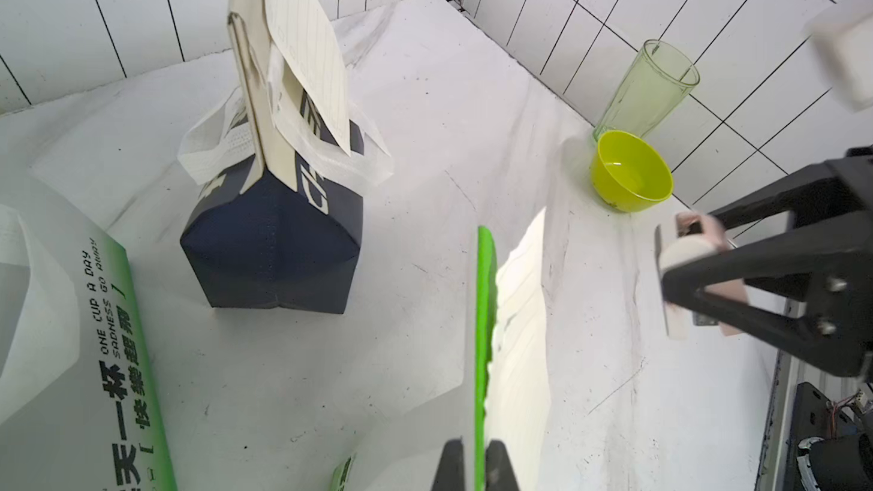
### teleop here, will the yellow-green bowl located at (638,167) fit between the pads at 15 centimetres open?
Yes.

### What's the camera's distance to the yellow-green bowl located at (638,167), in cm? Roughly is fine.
56 centimetres.

